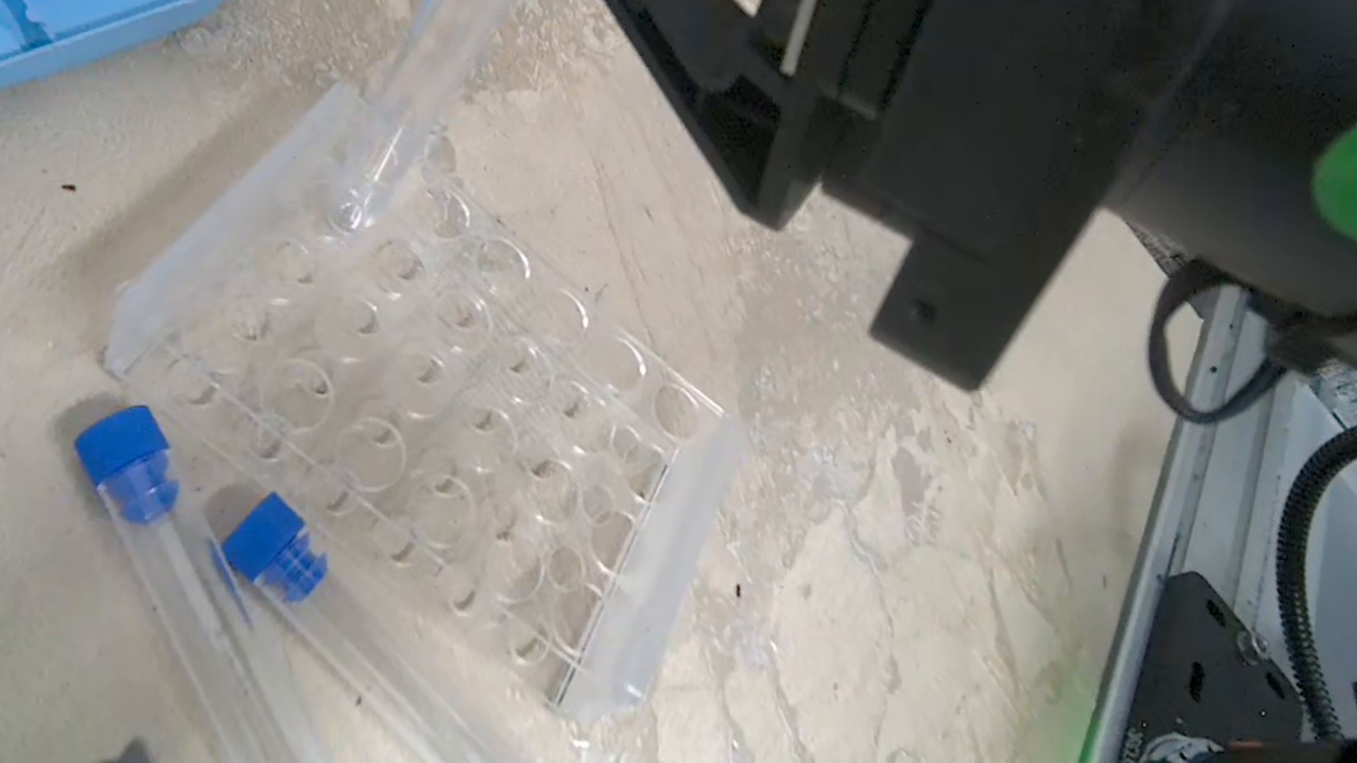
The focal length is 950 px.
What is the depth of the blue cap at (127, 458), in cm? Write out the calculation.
True size ≈ 2.2 cm
Edge pixels: (107, 417), (157, 518)
Size in the image = √((157 − 107)² + (518 − 417)²) = 113 px
Depth = focal length × true size ÷ size in the image = 950 × 2.2 ÷ 113 = 18.5 cm
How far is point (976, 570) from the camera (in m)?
0.33
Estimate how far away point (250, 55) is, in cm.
26.1
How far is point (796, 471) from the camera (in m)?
0.30
